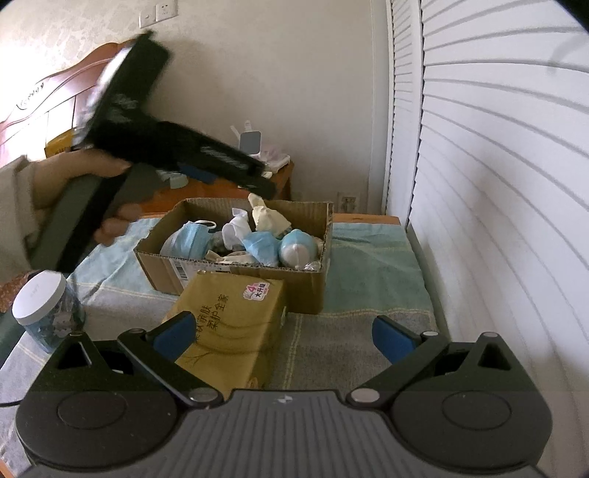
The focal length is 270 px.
- Tell which is farther away: the open cardboard box located at [305, 289] or the yellow soft tissue pack located at [236, 324]. Reply in plain English.
- The open cardboard box lies farther out.
- Taking depth into account, what's the distance between the yellow soft tissue pack located at [236, 324] and the spot at pixel [212, 332] in inches? Reply in plain English.
- Looks like 0.8 inches.
- camera distance: the spot at pixel [286, 309] less than the blue-green woven cloth located at [368, 265]?
- Yes
- Tell which is farther away: the spot at pixel [420, 375] or the spot at pixel [120, 274]. Reply in plain English.
- The spot at pixel [120, 274], it's more distant.
- Say the depth of the spot at pixel [197, 456]. I need it in inches. Reply in plain English.
- That's 1.5 inches.
